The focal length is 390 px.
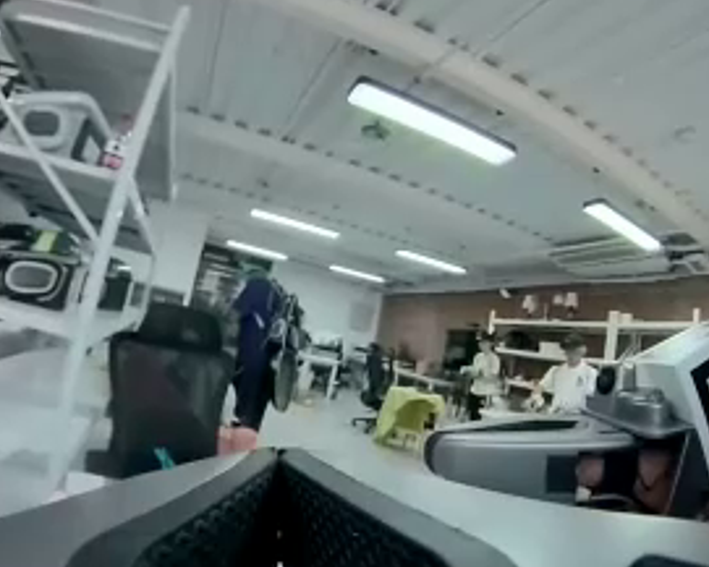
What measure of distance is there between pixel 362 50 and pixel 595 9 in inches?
51.80

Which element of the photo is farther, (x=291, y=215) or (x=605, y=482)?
(x=291, y=215)

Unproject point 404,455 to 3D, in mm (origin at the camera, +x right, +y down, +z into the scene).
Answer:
(560, 1820, 4101)

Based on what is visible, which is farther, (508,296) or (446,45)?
(508,296)

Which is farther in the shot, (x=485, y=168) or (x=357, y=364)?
(x=357, y=364)

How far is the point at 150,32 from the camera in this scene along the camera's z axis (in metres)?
0.94

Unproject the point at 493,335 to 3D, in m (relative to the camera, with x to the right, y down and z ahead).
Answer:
(1.725, 0.653, 4.935)

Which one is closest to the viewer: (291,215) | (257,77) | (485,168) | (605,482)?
(605,482)

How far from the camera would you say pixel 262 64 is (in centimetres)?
247.4

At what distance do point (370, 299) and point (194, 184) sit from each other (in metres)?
2.73

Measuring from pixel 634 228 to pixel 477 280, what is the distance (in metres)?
2.29

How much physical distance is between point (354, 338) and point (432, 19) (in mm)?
3961

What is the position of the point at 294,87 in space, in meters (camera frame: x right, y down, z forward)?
(-0.411, -1.464, 2.714)

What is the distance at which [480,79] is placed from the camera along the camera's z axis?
7.068 ft

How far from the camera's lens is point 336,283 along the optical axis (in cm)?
511.8

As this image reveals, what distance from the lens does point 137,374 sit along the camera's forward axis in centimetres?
129.5

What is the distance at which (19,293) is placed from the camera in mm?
910

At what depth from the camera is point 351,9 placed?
1.82m

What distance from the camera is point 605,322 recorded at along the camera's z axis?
4.24 metres

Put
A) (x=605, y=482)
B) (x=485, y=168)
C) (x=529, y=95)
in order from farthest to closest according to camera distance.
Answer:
(x=485, y=168)
(x=529, y=95)
(x=605, y=482)

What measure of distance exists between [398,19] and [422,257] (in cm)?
332.4

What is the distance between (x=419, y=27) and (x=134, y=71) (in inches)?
63.90

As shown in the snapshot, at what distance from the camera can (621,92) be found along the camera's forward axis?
7.011 feet
